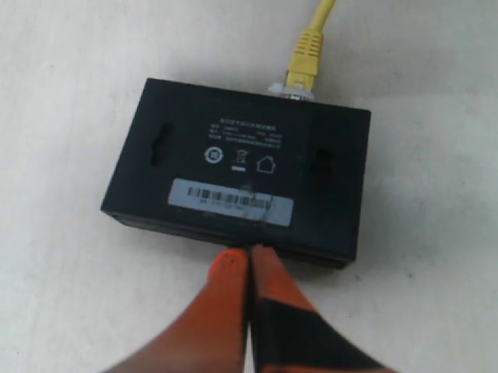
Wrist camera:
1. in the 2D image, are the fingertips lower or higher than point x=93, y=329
In the 2D image, the fingertips appear higher than point x=93, y=329.
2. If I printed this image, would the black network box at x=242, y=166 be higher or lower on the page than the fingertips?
The black network box at x=242, y=166 is higher in the image.
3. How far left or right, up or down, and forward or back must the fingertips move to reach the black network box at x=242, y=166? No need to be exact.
For the tool tip to get to the black network box at x=242, y=166, move it 0 inches to the left, 1 inch up and 1 inch forward.
